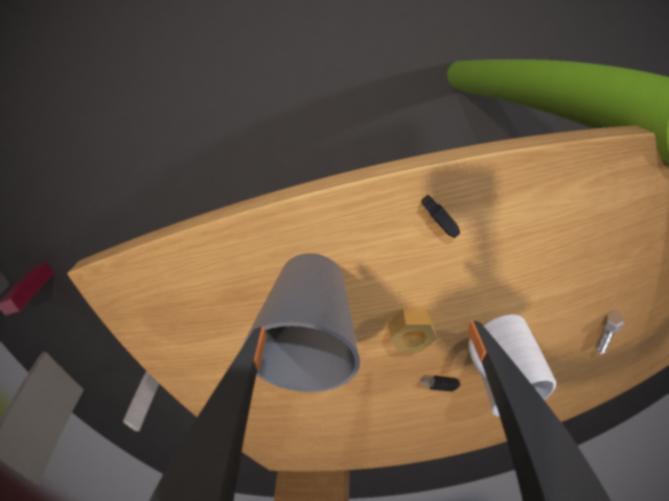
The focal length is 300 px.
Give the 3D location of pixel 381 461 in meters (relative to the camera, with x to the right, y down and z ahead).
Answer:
(0.095, 0.434, 0.512)

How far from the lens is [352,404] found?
366mm

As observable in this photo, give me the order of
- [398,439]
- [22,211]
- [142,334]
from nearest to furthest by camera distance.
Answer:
[142,334], [398,439], [22,211]

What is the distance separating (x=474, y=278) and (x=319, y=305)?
148 mm

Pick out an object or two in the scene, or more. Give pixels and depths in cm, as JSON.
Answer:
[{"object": "bolt", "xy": [612, 327], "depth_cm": 26.0}, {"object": "nut", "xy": [411, 323], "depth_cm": 25.1}, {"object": "plug", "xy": [441, 216], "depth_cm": 20.4}, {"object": "cup", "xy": [303, 348], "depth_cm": 22.5}, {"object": "mug", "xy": [520, 352], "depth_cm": 23.1}]

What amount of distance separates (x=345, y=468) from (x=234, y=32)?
1.12 m

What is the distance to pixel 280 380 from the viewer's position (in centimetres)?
19.9

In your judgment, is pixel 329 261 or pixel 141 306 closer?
pixel 329 261

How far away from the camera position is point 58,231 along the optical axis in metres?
1.03

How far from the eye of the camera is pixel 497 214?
0.695 ft

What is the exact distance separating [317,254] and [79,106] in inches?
45.79

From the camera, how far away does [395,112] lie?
0.78 metres

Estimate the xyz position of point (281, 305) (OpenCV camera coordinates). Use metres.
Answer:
(-0.031, 0.033, 0.176)

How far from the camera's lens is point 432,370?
0.32m

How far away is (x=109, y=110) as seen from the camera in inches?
29.78

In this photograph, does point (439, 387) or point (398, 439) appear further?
point (398, 439)

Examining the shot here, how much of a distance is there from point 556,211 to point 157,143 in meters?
1.04

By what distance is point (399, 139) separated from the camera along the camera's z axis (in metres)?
0.82
